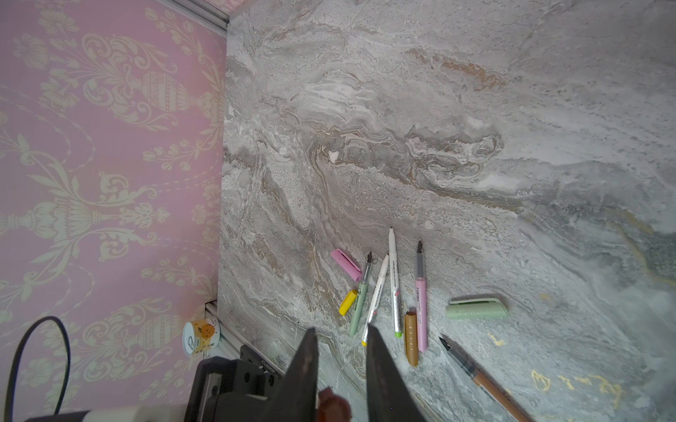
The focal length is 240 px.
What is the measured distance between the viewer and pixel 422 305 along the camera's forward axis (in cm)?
27.9

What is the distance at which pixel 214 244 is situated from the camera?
68.8cm

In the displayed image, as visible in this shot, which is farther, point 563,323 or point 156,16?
point 156,16

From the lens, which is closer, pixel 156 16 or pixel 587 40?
pixel 587 40

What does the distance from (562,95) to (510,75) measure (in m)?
0.047

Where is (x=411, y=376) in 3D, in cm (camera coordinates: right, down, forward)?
(9.0, 20.2, 29.9)

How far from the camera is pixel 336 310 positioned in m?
0.375

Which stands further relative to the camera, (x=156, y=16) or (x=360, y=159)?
(x=156, y=16)

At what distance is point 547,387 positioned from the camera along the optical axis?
218 millimetres

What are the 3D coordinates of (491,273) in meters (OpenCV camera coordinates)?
(0.156, 0.066, 0.245)

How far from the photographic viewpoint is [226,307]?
0.606 metres

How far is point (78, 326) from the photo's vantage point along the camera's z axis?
49.3 centimetres

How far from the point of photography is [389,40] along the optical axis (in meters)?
0.314

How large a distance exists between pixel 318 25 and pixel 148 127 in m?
0.447

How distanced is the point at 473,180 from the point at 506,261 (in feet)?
0.272

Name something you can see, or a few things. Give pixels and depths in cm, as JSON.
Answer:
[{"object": "tan-barrelled pen", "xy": [486, 380], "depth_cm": 24.2}]

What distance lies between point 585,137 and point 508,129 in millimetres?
56

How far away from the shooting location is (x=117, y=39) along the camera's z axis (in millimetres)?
493
